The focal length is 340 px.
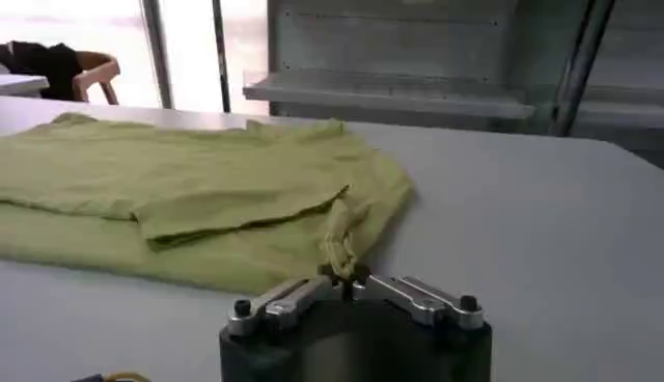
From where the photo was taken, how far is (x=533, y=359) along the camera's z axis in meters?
0.181

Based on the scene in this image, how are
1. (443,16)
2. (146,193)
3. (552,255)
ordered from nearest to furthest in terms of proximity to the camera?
1. (552,255)
2. (146,193)
3. (443,16)

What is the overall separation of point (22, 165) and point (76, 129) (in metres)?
0.138

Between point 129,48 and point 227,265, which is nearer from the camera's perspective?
point 227,265

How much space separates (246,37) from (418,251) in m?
1.644

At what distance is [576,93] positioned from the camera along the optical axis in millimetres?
895

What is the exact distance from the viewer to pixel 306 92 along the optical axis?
1.083 meters

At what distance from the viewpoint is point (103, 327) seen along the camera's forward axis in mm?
189

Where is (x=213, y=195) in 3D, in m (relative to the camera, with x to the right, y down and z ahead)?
(-0.111, -0.002, 0.311)

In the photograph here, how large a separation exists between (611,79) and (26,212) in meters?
1.665

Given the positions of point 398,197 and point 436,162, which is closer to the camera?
point 398,197

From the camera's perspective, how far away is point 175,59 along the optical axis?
1742mm

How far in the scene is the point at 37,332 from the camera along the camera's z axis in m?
0.185

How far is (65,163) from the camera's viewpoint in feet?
1.261

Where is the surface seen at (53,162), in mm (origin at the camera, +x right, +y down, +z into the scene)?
(-321, -40, 386)

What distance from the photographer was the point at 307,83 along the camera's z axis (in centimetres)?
119.5

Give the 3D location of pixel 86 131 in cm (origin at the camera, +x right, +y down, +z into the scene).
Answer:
(-35.6, -9.5, 48.5)

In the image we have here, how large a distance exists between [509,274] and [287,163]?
26.0cm

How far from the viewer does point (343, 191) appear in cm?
34.2

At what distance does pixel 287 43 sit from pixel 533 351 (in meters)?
1.426

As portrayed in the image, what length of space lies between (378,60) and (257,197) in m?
1.199

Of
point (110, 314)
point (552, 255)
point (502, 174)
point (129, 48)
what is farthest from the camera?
point (129, 48)
